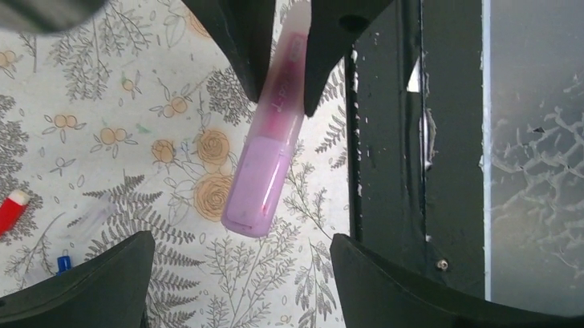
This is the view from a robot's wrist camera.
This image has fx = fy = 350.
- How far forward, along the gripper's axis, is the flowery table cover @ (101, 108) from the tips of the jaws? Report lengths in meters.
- Along where the gripper points, the separation between its tips and the flowery table cover @ (101, 108) is 0.142 meters.
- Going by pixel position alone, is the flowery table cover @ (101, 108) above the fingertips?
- Yes.
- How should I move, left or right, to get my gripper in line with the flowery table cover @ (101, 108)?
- Relative to my fingers, the flowery table cover @ (101, 108) is on my left.
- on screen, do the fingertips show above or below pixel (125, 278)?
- The fingertips appear above pixel (125, 278) in the frame.
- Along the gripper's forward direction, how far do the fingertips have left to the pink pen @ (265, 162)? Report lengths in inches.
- The approach-axis offset between the TCP and the pink pen @ (265, 162) is 1.2 inches.
